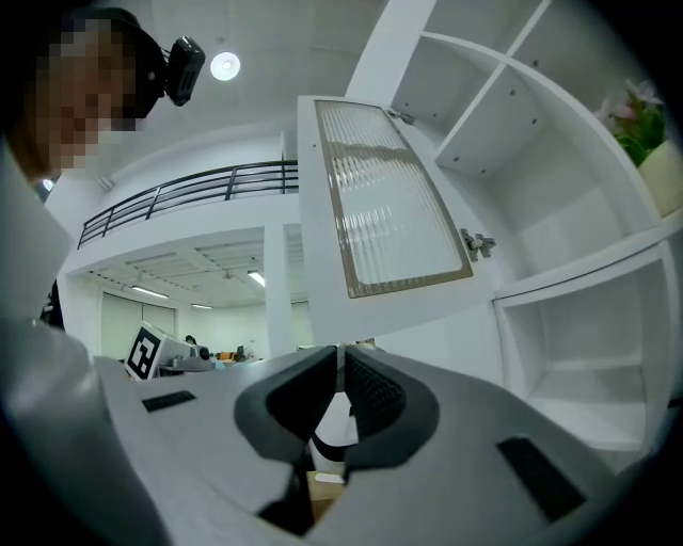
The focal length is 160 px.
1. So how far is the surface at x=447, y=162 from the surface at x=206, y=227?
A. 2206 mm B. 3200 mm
A
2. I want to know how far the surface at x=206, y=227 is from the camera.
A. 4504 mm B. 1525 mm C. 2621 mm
B
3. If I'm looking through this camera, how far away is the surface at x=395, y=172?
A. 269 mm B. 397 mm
A
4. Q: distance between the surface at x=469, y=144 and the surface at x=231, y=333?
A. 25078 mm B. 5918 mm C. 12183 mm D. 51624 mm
B
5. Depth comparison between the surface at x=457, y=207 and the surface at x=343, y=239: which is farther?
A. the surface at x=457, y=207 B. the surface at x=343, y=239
A
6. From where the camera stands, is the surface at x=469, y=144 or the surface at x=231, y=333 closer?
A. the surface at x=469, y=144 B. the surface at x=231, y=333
A
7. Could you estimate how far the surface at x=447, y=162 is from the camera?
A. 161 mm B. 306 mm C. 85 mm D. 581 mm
B
